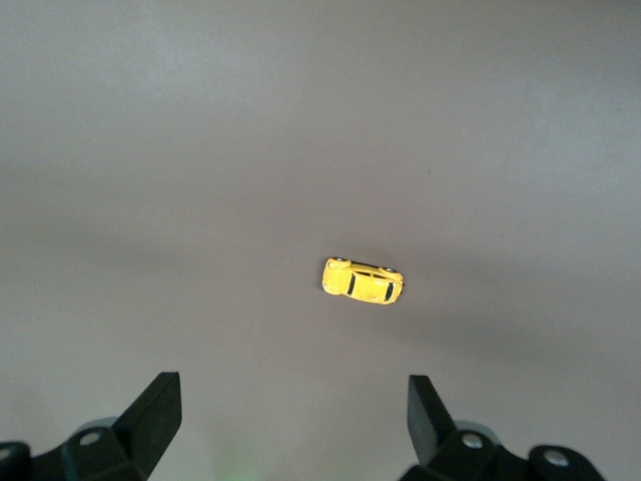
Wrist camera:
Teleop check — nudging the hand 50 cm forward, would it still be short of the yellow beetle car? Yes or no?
no
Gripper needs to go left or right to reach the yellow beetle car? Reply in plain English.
Pretty sure it's right.
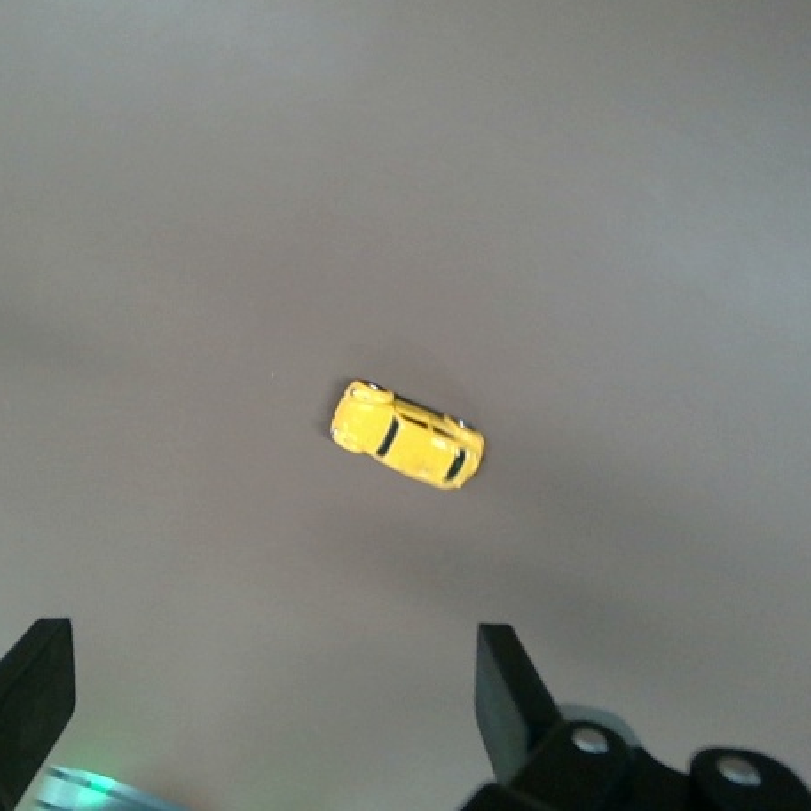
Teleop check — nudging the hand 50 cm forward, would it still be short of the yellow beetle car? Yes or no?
no
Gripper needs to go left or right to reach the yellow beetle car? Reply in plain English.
Pretty sure it's right.
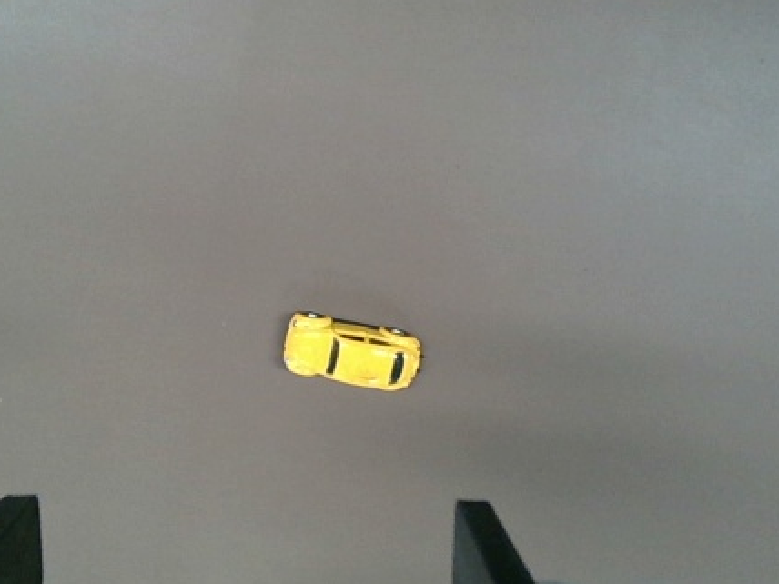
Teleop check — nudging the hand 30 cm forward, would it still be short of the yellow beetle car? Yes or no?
yes
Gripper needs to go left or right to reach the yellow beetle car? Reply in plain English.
Pretty sure it's right.
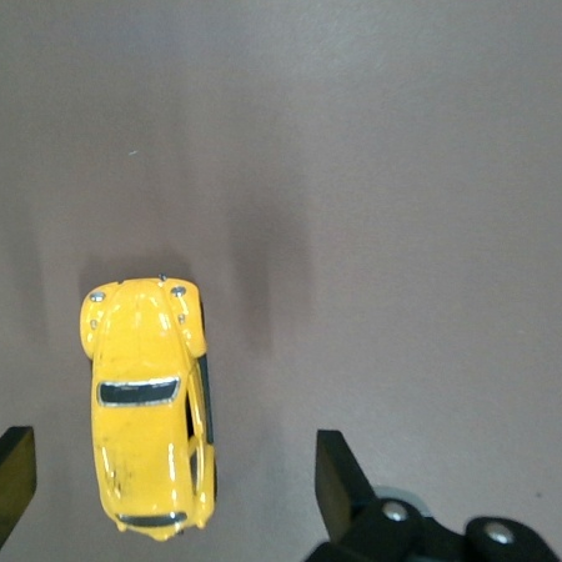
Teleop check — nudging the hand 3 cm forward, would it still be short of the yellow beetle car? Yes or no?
no
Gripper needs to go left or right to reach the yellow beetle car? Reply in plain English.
Pretty sure it's left.
